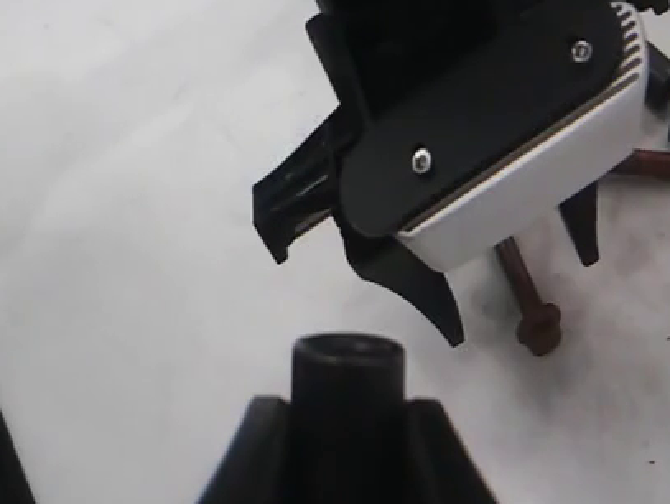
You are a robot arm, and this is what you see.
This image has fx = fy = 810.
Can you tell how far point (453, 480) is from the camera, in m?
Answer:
Depth: 0.101 m.
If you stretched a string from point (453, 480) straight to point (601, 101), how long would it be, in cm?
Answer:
That's roughly 10.6 cm.
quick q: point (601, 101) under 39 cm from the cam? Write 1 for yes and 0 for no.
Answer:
1
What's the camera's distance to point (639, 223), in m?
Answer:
I'd say 0.359 m.
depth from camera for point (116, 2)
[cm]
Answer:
Close to 50.4 cm.
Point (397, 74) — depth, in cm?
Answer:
Roughly 22.5 cm.
